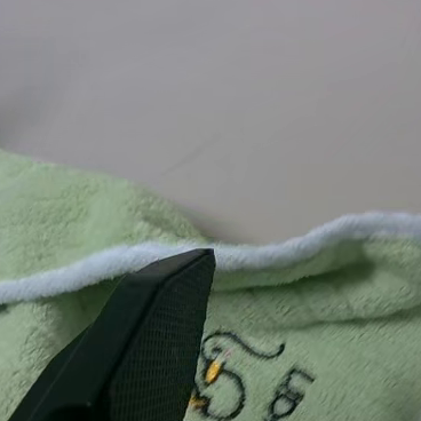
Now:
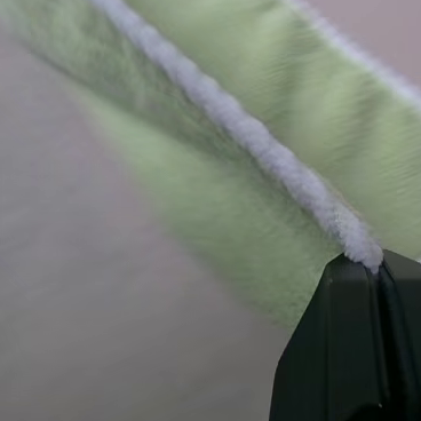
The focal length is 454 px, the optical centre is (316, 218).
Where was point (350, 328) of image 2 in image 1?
on the gripper
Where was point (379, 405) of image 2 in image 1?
on the gripper
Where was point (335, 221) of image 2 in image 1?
moved
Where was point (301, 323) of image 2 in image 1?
on the gripper
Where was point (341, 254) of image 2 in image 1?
on the gripper
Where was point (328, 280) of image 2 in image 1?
on the gripper
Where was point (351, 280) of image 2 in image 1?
on the gripper
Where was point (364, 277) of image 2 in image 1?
on the gripper
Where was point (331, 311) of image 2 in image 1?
on the gripper
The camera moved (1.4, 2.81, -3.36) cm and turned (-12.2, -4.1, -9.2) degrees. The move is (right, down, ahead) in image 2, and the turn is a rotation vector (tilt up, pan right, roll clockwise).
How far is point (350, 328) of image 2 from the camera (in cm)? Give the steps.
Same point in image 1: it moves with the camera, so can't triangulate
Estimated depth ≈ 6.7 cm
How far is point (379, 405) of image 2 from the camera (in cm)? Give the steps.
Same point in image 1: it moves with the camera, so can't triangulate
Estimated depth ≈ 5.8 cm
